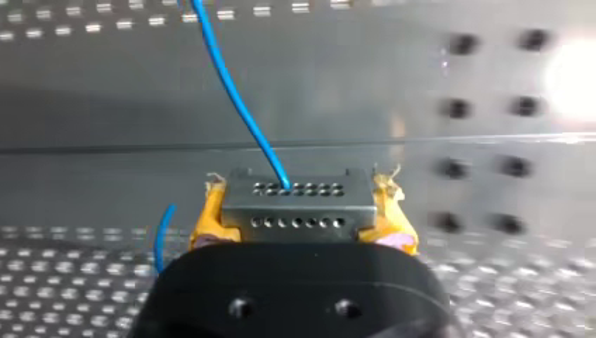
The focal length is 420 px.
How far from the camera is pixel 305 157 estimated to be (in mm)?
251

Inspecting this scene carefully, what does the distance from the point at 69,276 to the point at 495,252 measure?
27.8 cm

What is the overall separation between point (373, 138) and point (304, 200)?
5.32 inches

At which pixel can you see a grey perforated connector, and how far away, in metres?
(295, 211), 0.114 metres

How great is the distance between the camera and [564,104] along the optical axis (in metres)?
0.218

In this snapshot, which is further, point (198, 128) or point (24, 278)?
point (24, 278)

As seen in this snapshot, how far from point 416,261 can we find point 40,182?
0.910 ft

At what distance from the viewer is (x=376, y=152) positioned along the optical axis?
0.243m

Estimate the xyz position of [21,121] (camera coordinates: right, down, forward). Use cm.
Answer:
(-18.0, -3.8, 27.6)

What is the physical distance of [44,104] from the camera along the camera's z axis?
26.9 centimetres

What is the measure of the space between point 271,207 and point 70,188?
0.713 feet

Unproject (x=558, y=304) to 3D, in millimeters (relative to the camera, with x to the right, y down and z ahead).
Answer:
(150, 72, 246)

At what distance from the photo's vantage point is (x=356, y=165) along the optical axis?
0.247 metres

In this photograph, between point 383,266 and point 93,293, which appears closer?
point 383,266

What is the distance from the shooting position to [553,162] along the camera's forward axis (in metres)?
0.227

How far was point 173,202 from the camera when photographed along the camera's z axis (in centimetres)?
26.5

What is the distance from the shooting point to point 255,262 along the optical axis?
0.273 ft

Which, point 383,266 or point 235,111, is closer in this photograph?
point 383,266
